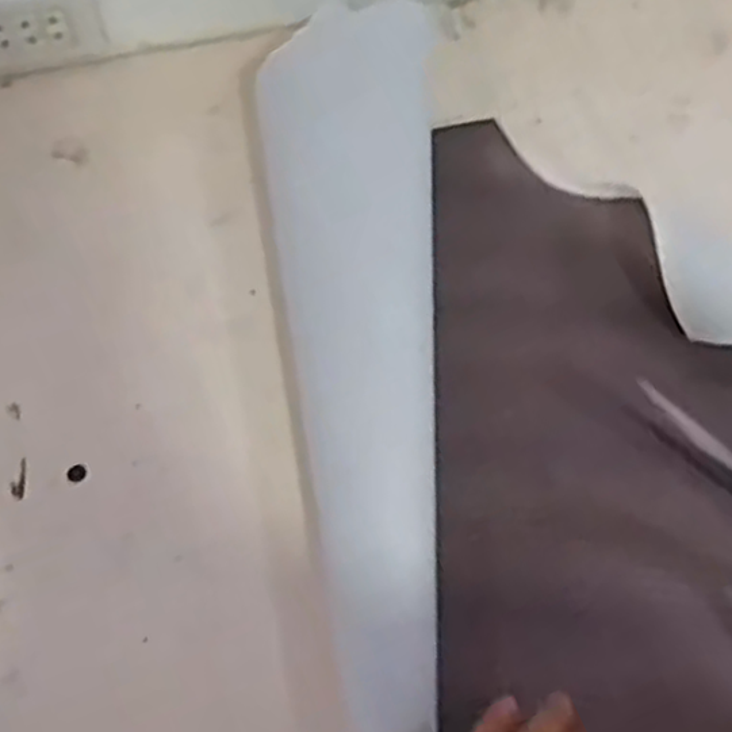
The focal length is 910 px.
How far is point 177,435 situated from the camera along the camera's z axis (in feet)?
2.153

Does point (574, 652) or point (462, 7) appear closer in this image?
point (574, 652)

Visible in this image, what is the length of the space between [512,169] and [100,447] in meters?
0.381

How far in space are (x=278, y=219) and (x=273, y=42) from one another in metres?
0.220

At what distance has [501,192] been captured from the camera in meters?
0.717

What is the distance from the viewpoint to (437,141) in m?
0.735

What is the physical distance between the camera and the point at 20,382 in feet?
2.234

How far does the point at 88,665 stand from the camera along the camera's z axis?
0.572 m

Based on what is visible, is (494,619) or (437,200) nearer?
(494,619)

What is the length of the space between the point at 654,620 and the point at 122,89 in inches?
24.50

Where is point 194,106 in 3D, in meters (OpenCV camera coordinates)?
(-0.152, -0.230, 0.812)

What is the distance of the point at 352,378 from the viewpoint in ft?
2.083

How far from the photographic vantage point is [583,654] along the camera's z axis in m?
0.562

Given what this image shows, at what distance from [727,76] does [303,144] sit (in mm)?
375

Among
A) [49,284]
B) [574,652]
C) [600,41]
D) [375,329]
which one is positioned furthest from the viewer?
[600,41]

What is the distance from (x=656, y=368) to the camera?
0.671 metres

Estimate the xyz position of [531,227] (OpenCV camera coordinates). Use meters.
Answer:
(0.127, -0.106, 0.704)

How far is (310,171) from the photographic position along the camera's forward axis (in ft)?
2.407

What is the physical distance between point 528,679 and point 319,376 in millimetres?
241

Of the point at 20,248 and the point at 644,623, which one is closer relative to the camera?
the point at 644,623

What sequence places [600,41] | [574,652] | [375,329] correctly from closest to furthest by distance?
[574,652], [375,329], [600,41]

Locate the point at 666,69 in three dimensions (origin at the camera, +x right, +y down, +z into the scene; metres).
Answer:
(0.263, -0.259, 0.803)

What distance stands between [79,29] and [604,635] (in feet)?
2.153
